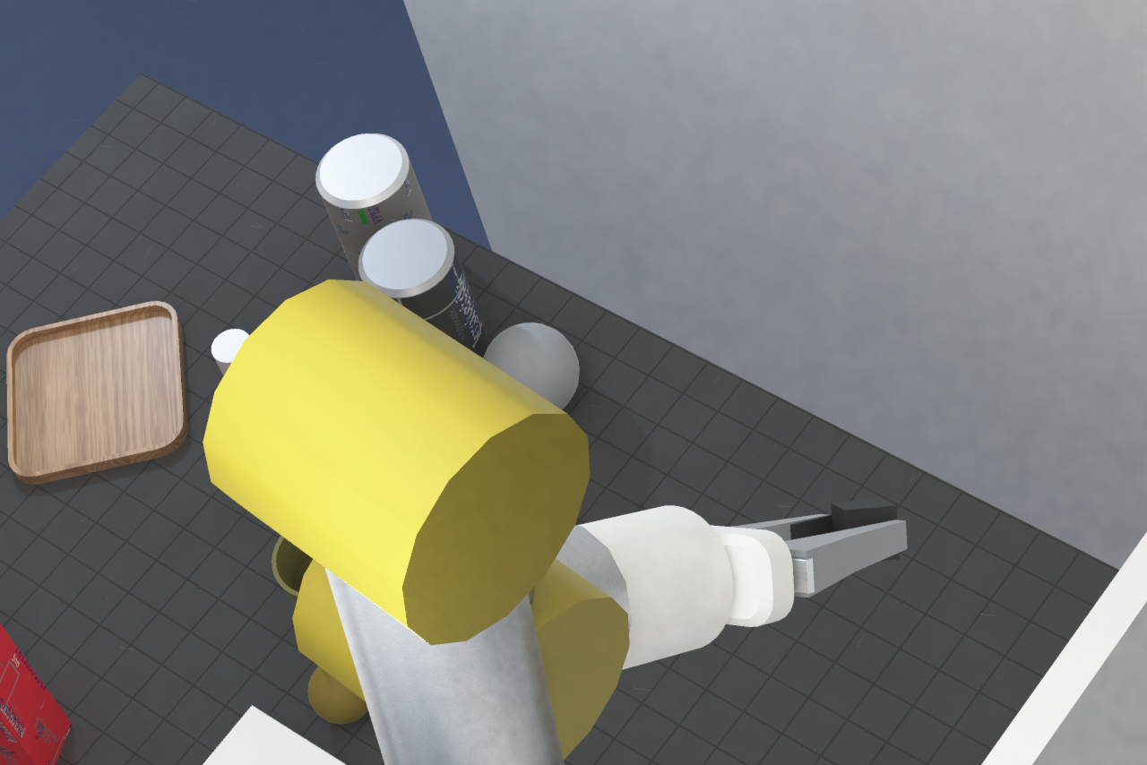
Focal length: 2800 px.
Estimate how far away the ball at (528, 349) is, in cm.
187.7
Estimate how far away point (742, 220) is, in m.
2.346
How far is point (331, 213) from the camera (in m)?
1.924
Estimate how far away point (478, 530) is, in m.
1.064
